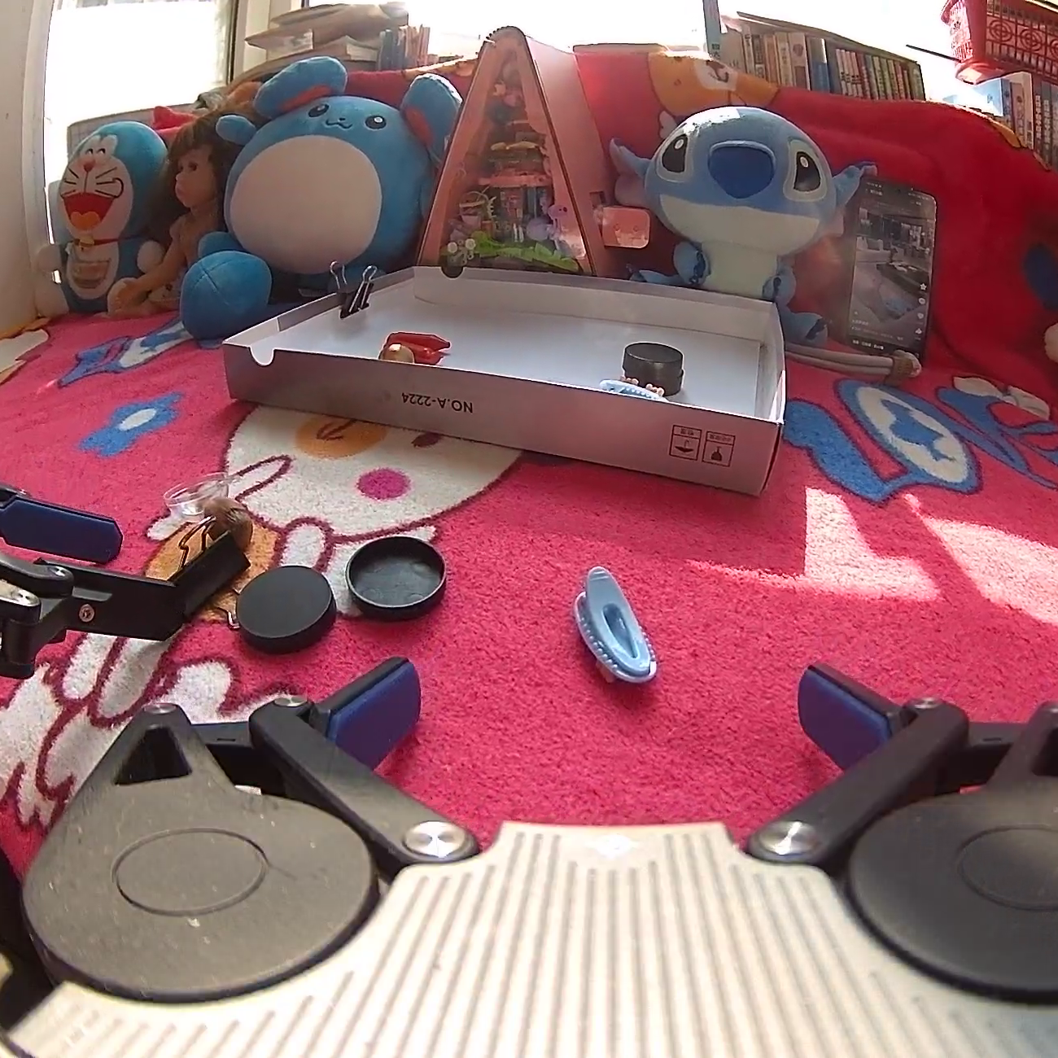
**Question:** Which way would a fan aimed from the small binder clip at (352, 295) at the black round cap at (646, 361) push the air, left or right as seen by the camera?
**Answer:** right

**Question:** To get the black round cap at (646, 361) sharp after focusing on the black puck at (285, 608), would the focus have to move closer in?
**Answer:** no

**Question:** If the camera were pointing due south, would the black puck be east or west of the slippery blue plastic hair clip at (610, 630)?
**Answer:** east

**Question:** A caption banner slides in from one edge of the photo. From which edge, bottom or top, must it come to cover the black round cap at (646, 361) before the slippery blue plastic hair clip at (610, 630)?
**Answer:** top

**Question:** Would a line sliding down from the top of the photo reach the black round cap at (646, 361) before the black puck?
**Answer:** yes

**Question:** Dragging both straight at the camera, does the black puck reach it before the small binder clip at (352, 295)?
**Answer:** yes

